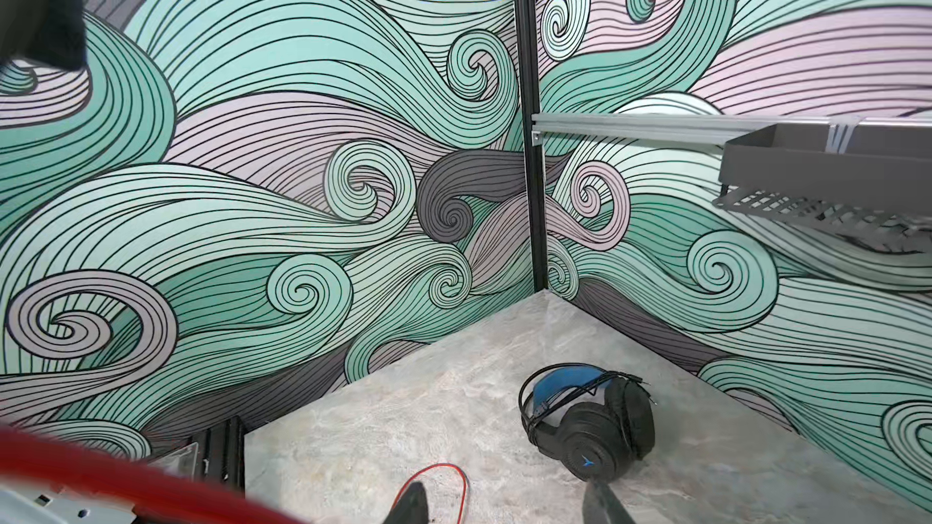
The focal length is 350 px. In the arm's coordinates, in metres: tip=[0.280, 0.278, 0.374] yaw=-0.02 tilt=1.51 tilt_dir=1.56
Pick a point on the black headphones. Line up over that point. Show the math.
Black headphones: pixel (590, 424)
Going straight down, the gripper lands: below the image
Gap right in the image ~ 0.094 m
Gap up in the image ~ 0.254 m
Image right, in the arm's axes = (cos(yaw), sin(yaw)) = (cos(-0.02), sin(-0.02)) = (1.000, -0.020)
Image up, in the arm's axes = (-sin(yaw), cos(yaw)) = (0.020, 1.000)
Move = gap right * image right + gap up * image up = 0.094 * (1.000, -0.020) + 0.254 * (0.020, 1.000) = (0.099, 0.252) m
Goal = tip + move = (0.280, 0.278) + (0.099, 0.252) = (0.379, 0.530) m
Distance to move = sqrt(0.099**2 + 0.252**2) = 0.271 m
Lined up to begin with (within 0.02 m)? 0.271 >= 0.02, so no
